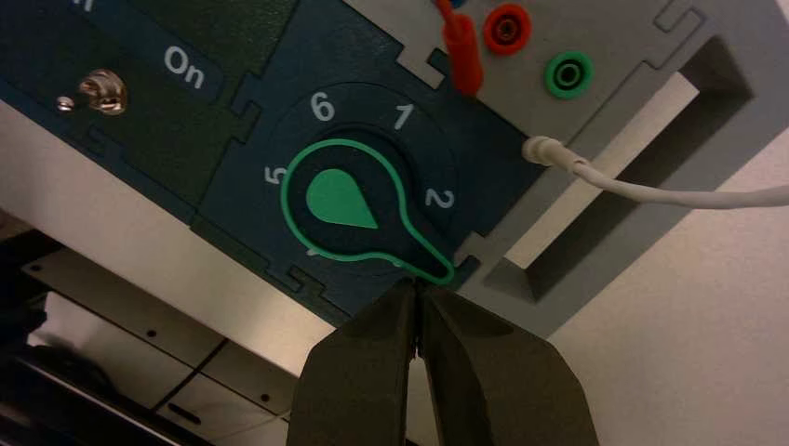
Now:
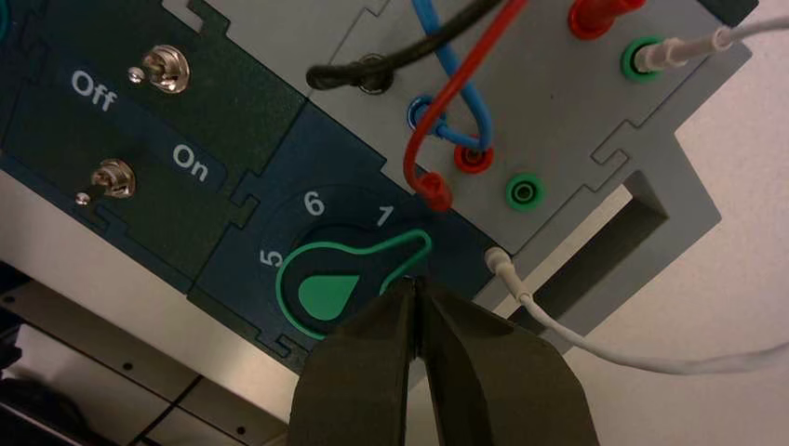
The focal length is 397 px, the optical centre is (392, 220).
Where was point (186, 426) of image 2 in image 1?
[210, 393]
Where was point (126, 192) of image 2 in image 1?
[117, 108]
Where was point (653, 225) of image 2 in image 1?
[733, 109]
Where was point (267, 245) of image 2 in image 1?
[272, 161]
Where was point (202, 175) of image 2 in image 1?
[197, 81]
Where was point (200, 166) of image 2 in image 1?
[195, 71]
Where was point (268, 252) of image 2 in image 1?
[274, 168]
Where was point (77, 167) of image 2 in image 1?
[64, 81]
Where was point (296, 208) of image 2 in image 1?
[302, 114]
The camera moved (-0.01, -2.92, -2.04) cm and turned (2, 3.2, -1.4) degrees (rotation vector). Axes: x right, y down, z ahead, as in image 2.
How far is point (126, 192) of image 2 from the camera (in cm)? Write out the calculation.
In image 1: (117, 108)
Lens distortion: small
With the camera's turn undone = (117, 108) rotated by (-2, -3.2, 1.4) degrees = (89, 111)
Parallax in y = 111 - 192 = -81 px
Pixels from centre = 111 - 220 = -109 px
Depth = (focal length × move down - pixels from centre × move ahead) / parallax = (397 × (-2.92) - (-109) × (-2.04)) / (-81) = (-1159.24 - 222.36) / (-81) = -1381.6 / (-81) = 17.1 cm
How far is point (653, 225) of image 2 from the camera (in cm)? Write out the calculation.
In image 1: (733, 109)
Lens distortion: small
With the camera's turn undone = (733, 109) rotated by (-2, -3.2, 1.4) degrees = (696, 136)
Parallax in y = 136 - 225 = -89 px
Pixels from centre = 136 - 220 = -84 px
Depth = (focal length × move down - pixels from centre × move ahead) / parallax = (397 × (-2.92) - (-84) × (-2.04)) / (-89) = (-1159.24 - 171.36) / (-89) = -1330.6 / (-89) = 15.0 cm
